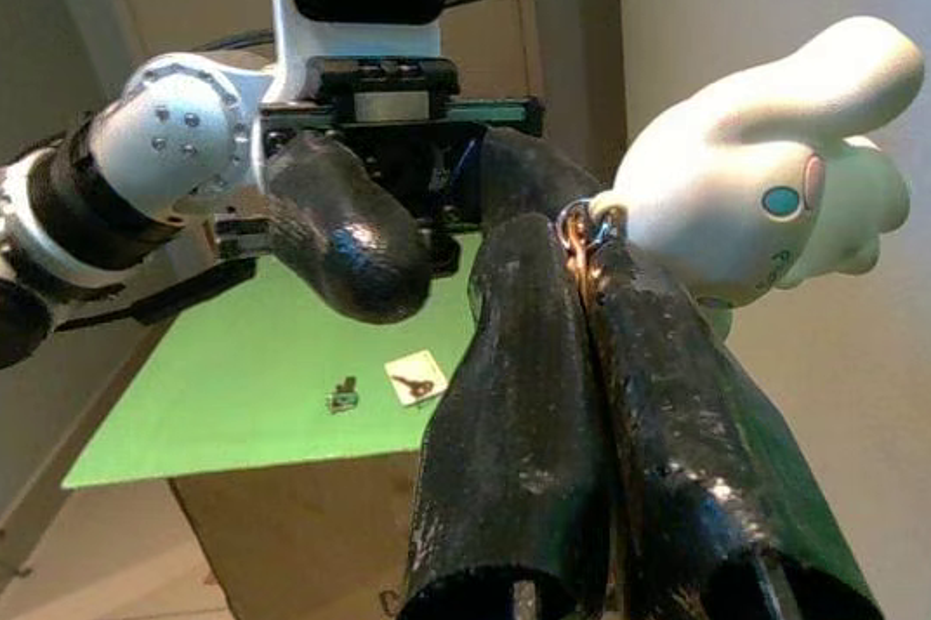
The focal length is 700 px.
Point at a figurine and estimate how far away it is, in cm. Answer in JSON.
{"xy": [761, 181], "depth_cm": 10.0}
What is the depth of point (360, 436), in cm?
69.6
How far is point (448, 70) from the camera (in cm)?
17.4
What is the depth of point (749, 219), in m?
0.099
